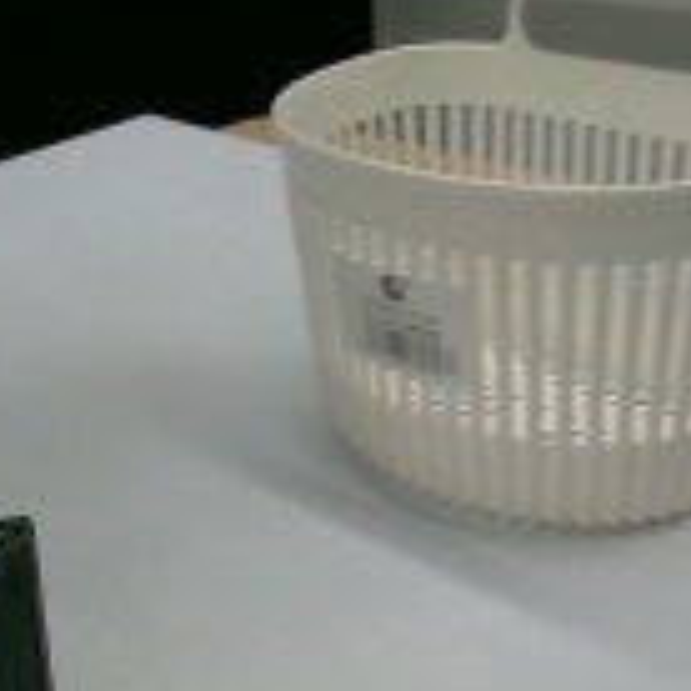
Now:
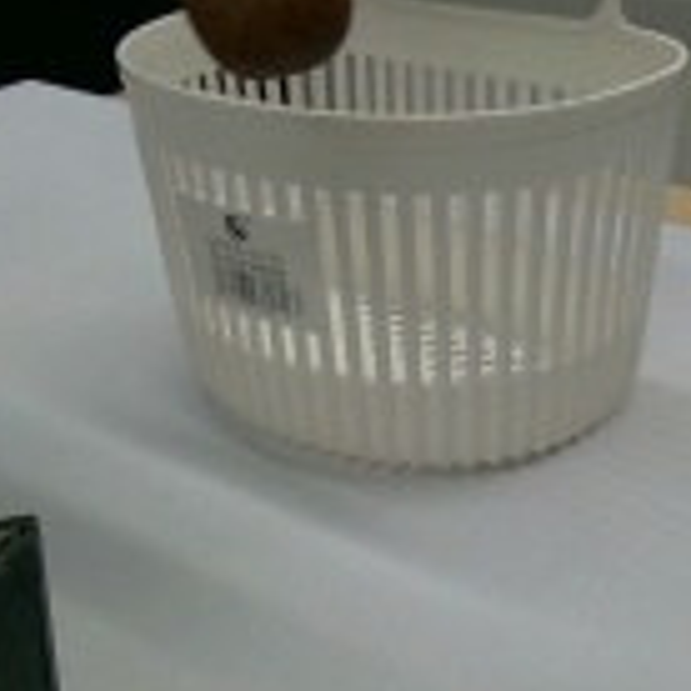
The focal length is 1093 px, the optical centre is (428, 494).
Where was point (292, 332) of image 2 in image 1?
[444, 392]
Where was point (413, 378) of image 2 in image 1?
[561, 437]
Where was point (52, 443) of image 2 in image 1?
[195, 489]
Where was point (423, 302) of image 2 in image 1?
[576, 364]
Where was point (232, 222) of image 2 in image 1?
[389, 284]
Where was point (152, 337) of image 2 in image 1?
[285, 382]
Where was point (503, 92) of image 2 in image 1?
[656, 153]
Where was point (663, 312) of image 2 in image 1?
out of view
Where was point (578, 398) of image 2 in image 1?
out of view
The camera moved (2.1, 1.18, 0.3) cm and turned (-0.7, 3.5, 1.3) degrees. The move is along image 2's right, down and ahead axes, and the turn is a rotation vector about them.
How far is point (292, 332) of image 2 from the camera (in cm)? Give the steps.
Match in image 1: (444, 392)
Lens distortion: small
Without the rotation = (444, 392) rotated by (0.7, -3.5, -1.3) degrees = (375, 379)
Shift in x = 375 − 292 = 83 px
Pixels from centre = 375 − 428 = -53 px
Depth = (focal length × move right − pixels from centre × move ahead) ÷ shift = (1093 × 2.1 − (-53) × 0.3) ÷ 83 = (2295.3 − (-15.9)) ÷ 83 = 2311.2 ÷ 83 = 27.8 cm
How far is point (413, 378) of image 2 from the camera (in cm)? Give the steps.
Match in image 1: (561, 437)
Lens distortion: small
Without the rotation = (561, 437) rotated by (0.7, -3.5, -1.3) degrees = (492, 422)
Shift in x = 492 − 413 = 79 px
Pixels from centre = 492 − 428 = 64 px
Depth = (focal length × move right − pixels from centre × move ahead) ÷ shift = (1093 × 2.1 − 64 × 0.3) ÷ 79 = (2295.3 − 19.2) ÷ 79 = 2276.1 ÷ 79 = 28.8 cm
